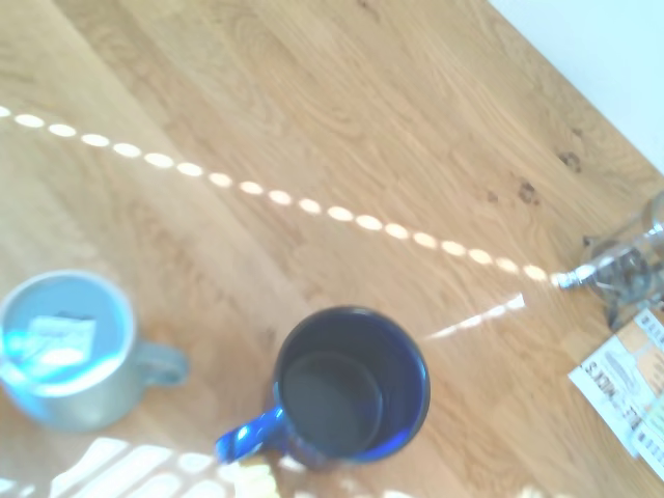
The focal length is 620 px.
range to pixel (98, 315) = 37.2 centimeters
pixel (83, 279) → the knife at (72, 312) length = no knife in this image
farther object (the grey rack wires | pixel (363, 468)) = not found
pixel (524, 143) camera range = 63.3 centimeters
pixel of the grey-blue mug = (63, 347)
